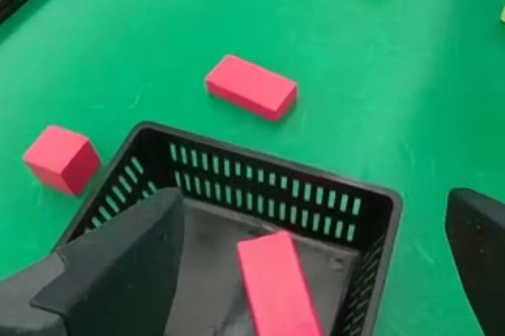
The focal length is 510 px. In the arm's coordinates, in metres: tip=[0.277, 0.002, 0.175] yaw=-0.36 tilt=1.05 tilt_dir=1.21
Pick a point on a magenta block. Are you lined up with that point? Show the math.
Magenta block: at (278, 294)
Where the gripper would land if lowered vertically: below the picture
Gap right in the picture ≈ -0.007 m
Gap up in the picture ≈ 0.049 m
Picture right, in the arm's axes = (cos(yaw), sin(yaw)) = (cos(-0.36), sin(-0.36)) = (0.936, -0.352)
Picture up, in the arm's axes = (-sin(yaw), cos(yaw)) = (0.352, 0.936)
Move = gap right × picture right + gap up × picture up = -0.007 × (0.936, -0.352) + 0.049 × (0.352, 0.936) = (0.011, 0.048) m
Target = tip + move = (0.277, 0.002) + (0.011, 0.048) = (0.288, 0.050) m
Length of the move = √(0.011² + 0.048²) = 0.049 m
Lined up (within 0.02 m)? 0.049 ≥ 0.02, so no
